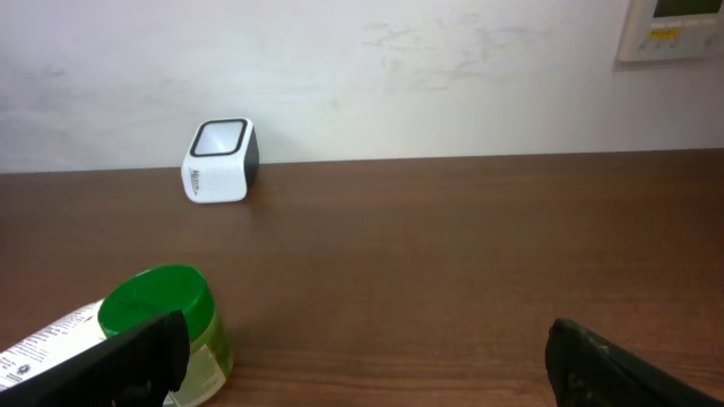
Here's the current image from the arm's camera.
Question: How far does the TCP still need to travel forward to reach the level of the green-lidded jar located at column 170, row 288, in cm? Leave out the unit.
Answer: 12.5

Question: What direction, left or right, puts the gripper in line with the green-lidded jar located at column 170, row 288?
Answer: left

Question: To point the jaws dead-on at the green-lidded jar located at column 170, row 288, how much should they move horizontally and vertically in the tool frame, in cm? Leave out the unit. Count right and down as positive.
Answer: -12.7, 8.3

